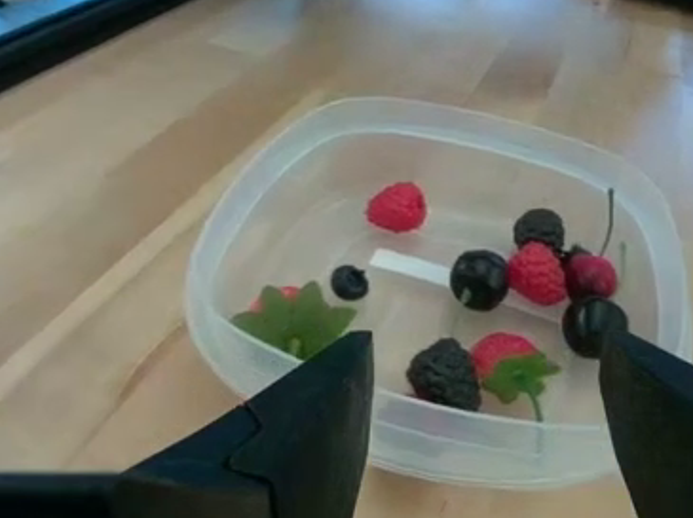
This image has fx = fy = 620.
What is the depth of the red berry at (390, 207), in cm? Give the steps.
Real span ~ 2.8 cm
Endpoints: (367, 207), (426, 207)
Apparent span = 426 - 367 = 59 px
Distance = focal length * real span / apparent span = 620 * 2.8 / 59 = 29.4 cm
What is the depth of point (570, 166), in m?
0.280
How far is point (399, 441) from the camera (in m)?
0.164
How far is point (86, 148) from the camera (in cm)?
31.2
